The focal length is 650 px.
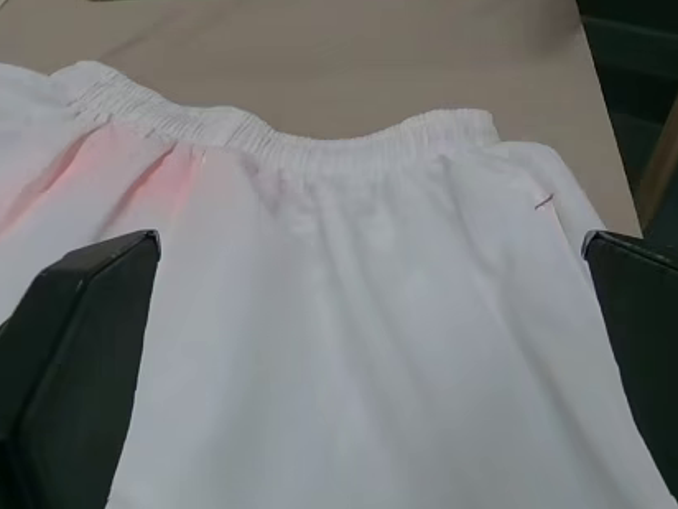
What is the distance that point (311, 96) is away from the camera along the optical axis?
33.9cm

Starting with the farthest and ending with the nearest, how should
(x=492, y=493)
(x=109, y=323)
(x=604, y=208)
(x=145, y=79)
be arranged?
(x=145, y=79) > (x=604, y=208) > (x=492, y=493) > (x=109, y=323)

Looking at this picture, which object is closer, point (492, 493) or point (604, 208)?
point (492, 493)

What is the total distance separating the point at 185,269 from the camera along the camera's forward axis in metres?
0.251

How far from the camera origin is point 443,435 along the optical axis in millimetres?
211

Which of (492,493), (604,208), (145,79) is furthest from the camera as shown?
(145,79)

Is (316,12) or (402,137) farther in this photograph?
(316,12)

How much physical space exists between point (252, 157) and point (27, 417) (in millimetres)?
247

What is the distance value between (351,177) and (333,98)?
69 millimetres

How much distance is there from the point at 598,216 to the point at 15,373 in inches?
9.55

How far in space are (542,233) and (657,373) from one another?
17.1cm

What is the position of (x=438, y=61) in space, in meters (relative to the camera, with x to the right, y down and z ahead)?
(0.055, -0.107, 0.355)

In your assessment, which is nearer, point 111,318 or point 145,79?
point 111,318

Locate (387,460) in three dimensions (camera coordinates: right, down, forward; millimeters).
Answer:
(15, 64, 207)

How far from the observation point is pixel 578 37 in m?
0.368

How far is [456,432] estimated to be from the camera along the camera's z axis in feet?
0.694

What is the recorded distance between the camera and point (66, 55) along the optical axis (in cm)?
37.5

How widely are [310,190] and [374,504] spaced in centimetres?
13.7

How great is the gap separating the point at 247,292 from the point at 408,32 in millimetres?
209

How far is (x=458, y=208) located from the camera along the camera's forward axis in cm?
26.8

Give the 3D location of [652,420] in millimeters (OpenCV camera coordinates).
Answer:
(42, 22, 88)

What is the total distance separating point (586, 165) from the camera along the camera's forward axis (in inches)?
11.75

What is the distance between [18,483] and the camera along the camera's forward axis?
62 millimetres
